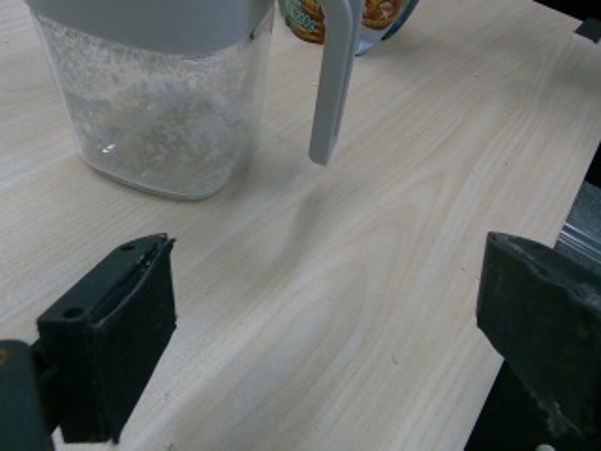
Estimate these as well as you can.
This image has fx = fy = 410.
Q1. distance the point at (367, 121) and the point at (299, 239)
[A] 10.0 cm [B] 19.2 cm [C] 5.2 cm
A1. [A] 10.0 cm

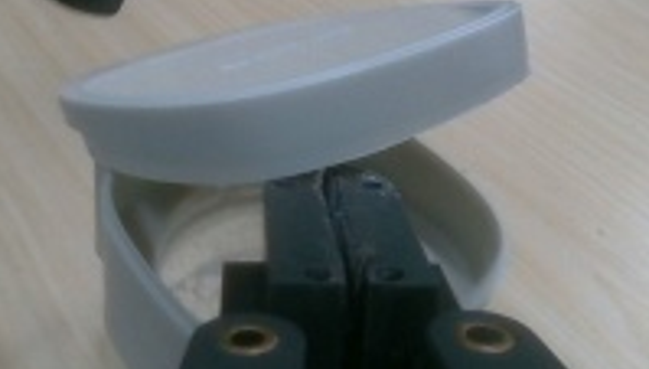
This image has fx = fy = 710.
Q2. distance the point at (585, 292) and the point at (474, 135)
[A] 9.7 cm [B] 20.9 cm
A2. [A] 9.7 cm

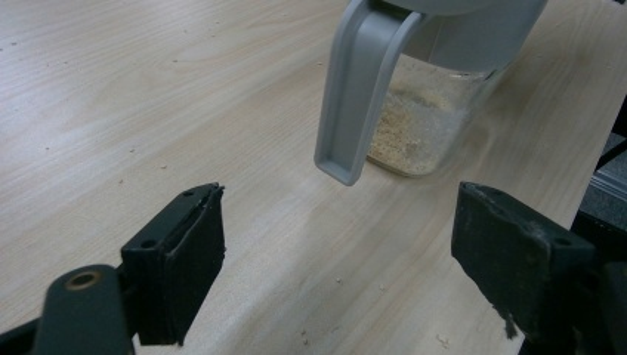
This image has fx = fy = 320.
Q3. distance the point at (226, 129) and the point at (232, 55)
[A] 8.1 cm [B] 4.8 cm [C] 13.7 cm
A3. [A] 8.1 cm

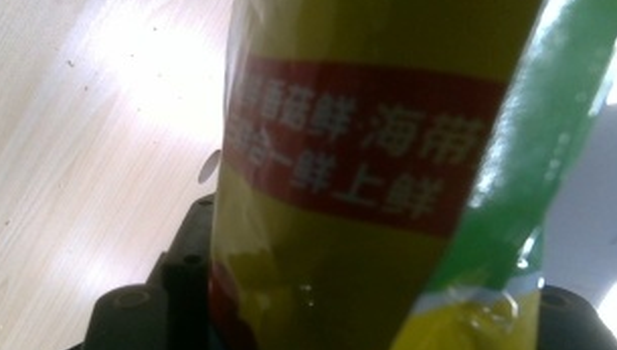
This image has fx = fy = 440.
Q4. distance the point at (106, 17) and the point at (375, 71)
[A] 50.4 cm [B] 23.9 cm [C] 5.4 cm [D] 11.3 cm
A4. [B] 23.9 cm

